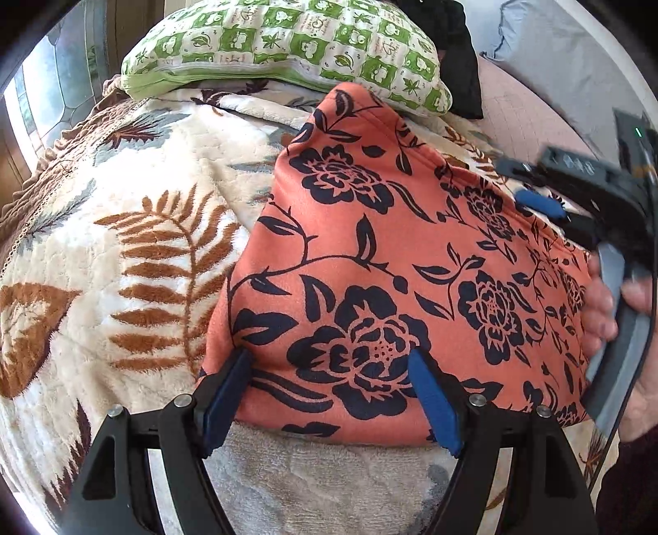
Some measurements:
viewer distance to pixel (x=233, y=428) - 0.11 m
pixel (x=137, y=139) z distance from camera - 0.20 m
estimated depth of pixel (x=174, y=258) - 0.15 m
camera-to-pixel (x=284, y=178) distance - 0.16 m
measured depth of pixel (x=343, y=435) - 0.11 m
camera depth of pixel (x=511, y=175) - 0.15 m
